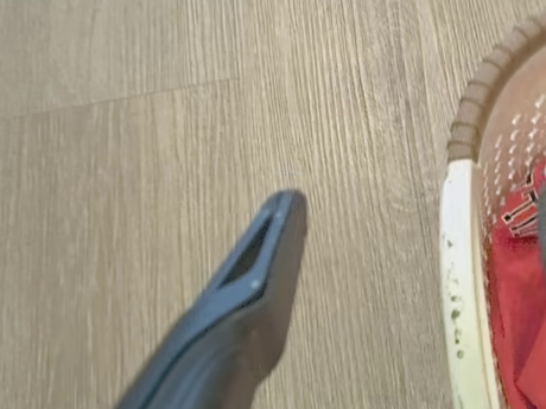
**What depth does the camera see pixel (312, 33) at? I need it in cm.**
39.1 cm

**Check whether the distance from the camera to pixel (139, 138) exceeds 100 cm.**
no

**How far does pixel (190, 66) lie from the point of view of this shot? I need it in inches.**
16.1 in

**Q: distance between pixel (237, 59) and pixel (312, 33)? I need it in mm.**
53 mm

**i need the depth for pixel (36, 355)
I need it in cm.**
38.3 cm

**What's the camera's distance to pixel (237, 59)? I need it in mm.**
401 mm

